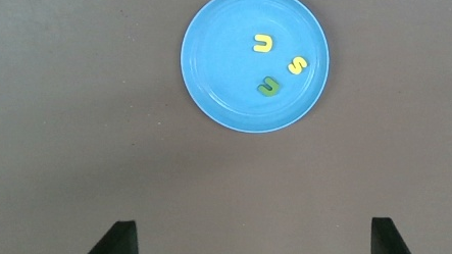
Query: If the end effector travels 0.6 m straight along where it's pointed, does it stop short of the blue plate located at (222, 68)? Reply YES or NO.
Result: NO
Query: Is the gripper more to the left than the blue plate located at (222, 68) is? Reply YES or NO.
Result: NO
Query: Where is the blue plate located at (222, 68) vertically relative to where my hand is pointing, in the wrist camera image in meters? Tell me briefly.
Result: About 0.042 m up.
